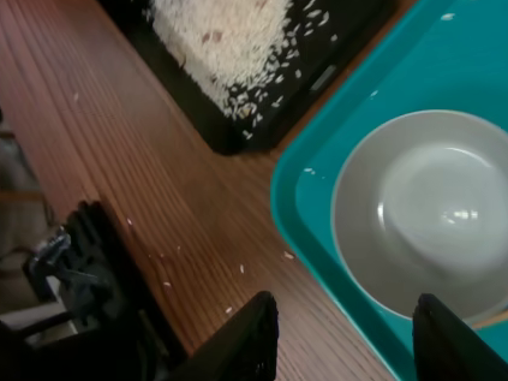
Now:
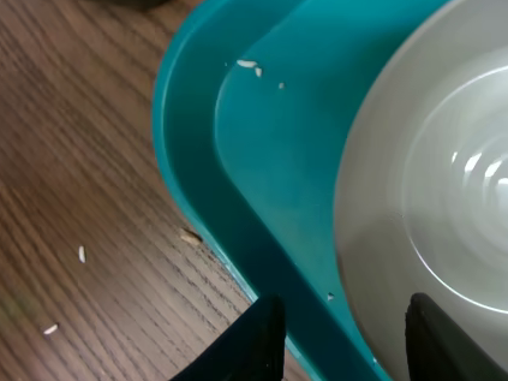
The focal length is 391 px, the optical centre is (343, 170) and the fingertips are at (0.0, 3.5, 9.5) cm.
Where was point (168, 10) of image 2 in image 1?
[275, 151]
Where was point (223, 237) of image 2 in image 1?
[302, 250]
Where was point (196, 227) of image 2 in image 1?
[292, 248]
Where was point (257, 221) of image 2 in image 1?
[320, 245]
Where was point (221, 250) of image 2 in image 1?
[305, 259]
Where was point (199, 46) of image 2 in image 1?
[286, 165]
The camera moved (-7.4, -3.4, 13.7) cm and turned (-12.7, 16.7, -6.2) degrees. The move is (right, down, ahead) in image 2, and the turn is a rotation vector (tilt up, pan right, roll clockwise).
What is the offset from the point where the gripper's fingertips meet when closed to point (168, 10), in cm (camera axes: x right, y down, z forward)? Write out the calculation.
Same point in image 1: (275, 151)
Lens distortion: small, but the shift is too small to rely on once the turn is undone
Depth by eye ≈ 14.0 cm
Right of the camera = (x − centre x) × depth ÷ focal length = (168 − 343) × 14.0 ÷ 391 = -6.3 cm
Down from the camera = (y − centre y) × depth ÷ focal length = (10 − 170) × 14.0 ÷ 391 = -5.7 cm
From the fingertips = (right, down, depth) − fingertips = (-6.3, -5.7, 14.0) − (0.0, 3.5, 9.5) = (-6.3, -9.2, 4.5) cm
Would the fingertips close on that exact spot? no
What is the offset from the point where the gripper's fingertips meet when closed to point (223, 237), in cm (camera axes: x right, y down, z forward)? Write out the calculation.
Same point in image 1: (302, 250)
Lens distortion: small
Without the rotation = (302, 250) rotated by (12.7, -16.7, 6.2) degrees = (177, 153)
Disparity in y = 153 − 237 = -84 px
Pixels from centre = 153 − 170 = -17 px
Depth = (focal length × move down − pixels from centre × move ahead) ÷ disparity = (391 × (-3.4) − (-17) × 13.7) ÷ (-84) = (-1329.4 − (-232.9)) ÷ (-84) = -1096.5 ÷ (-84) = 13.1 cm
Right of the camera = (x − centre x) × depth ÷ focal length = (223 − 343) × 13.1 ÷ 391 = -4.0 cm
Down from the camera = (y − centre y) × depth ÷ focal length = (237 − 170) × 13.1 ÷ 391 = 2.2 cm
From the fingertips = (right, down, depth) − fingertips = (-4.0, 2.2, 13.1) − (0.0, 3.5, 9.5) = (-4.0, -1.3, 3.6) cm
Would the fingertips close on that exact spot? no
